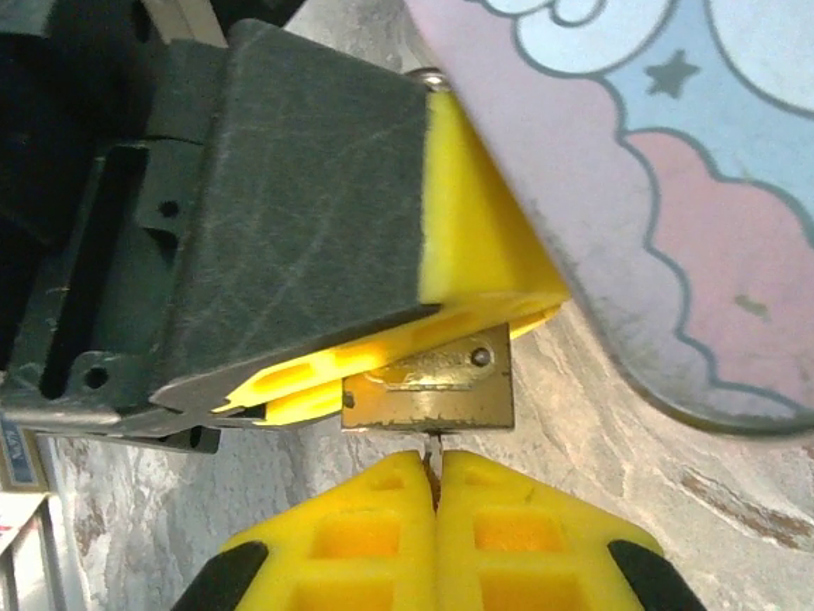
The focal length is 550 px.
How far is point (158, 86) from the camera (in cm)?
9.9
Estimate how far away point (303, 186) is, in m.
0.079
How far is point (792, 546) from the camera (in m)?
0.103
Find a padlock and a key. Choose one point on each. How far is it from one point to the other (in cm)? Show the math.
Padlock: at (428, 379), depth ≈ 8.9 cm
Key: at (434, 452), depth ≈ 9.0 cm
Gap across the image ≈ 1.2 cm
Depth gap = 9.0 - 8.9 = 0.1 cm
Total distance = sqrt(gap across the image^2 + depth gap^2) = sqrt(1.2^2 + 0.1^2) = 1.2 cm
